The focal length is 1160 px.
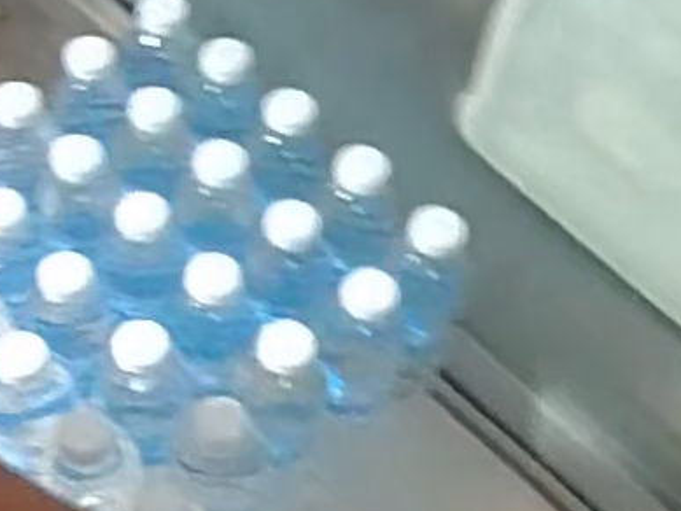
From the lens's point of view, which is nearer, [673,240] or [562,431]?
[673,240]

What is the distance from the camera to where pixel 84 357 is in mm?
709

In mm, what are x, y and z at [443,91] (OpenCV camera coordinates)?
(70, -113, 860)

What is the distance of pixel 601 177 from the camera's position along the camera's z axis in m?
0.662

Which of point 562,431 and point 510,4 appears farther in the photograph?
point 562,431

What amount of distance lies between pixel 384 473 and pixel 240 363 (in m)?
0.173

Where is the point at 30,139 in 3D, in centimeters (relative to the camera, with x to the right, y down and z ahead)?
(-20.2, -7.7, 75.2)

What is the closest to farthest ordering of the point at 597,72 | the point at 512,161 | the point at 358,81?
the point at 597,72 < the point at 512,161 < the point at 358,81

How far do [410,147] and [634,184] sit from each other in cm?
26.2

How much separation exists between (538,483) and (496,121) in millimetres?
269

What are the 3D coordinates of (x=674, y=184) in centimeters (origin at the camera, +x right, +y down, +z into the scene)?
(16.6, -3.4, 63.0)

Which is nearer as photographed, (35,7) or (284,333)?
(284,333)

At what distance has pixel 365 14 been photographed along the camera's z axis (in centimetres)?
88.4

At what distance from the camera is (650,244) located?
664 mm

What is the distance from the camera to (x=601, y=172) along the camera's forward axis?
65.9cm

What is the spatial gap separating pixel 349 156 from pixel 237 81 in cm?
9.5

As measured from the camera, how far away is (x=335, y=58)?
0.907 m

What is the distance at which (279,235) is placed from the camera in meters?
0.709

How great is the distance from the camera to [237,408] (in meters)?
0.682

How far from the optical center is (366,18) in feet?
2.900

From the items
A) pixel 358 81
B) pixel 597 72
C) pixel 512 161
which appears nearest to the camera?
pixel 597 72

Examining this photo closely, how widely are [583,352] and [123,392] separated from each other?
14.91 inches

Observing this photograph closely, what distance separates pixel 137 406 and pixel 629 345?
0.395m
